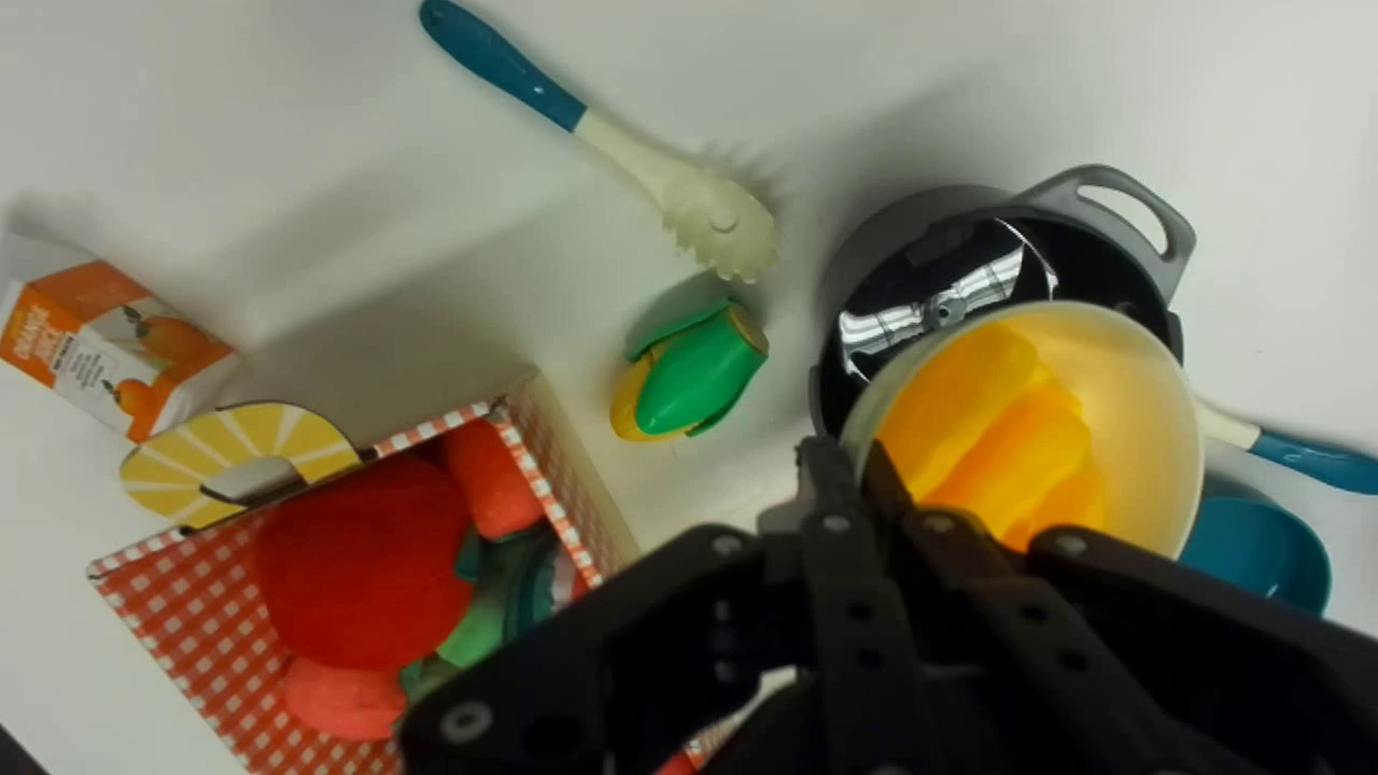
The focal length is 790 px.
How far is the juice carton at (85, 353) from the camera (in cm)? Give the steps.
True size ≈ 5.7 cm
Edge pixels: (59, 395), (133, 280)
Apparent size = √((133 - 59)² + (395 - 280)²) = 137 px
Depth = focal length · true size / apparent size = 790 · 5.7 / 137 = 32.9 cm
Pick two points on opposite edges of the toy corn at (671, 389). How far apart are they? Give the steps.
True size ≈ 8.0 cm
Edge pixels: (610, 425), (764, 336)
Apparent size = √((764 - 610)² + (425 - 336)²) = 178 px
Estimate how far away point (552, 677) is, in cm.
9.3
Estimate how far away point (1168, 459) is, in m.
0.188
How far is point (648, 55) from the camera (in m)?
0.309
